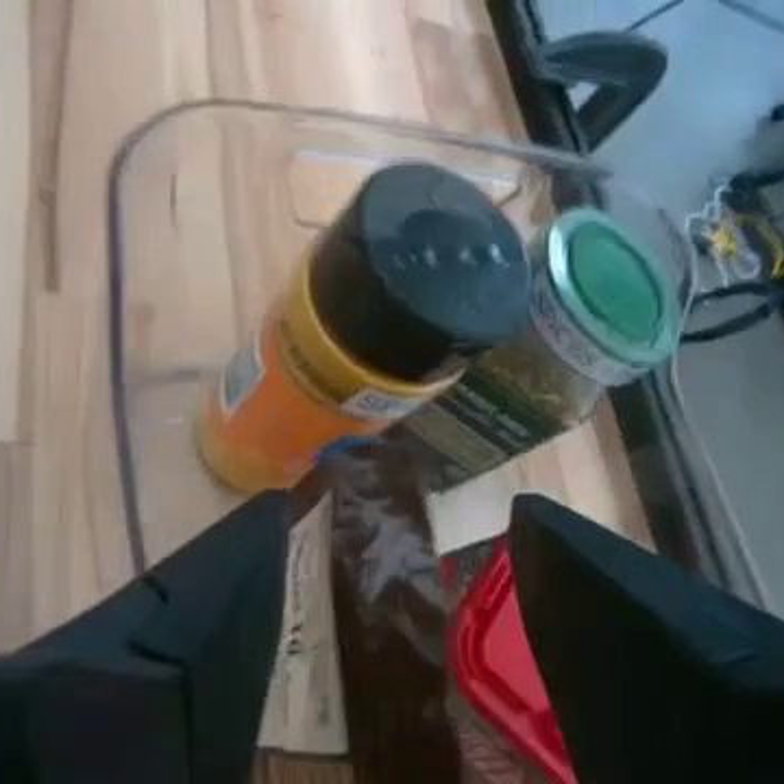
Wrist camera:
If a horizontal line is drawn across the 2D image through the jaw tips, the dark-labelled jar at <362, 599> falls below it.
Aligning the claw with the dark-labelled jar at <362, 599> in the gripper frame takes 0.008 m left and 0.023 m down.
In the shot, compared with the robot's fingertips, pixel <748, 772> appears lower.
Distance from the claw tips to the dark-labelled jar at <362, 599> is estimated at 0.026 m.
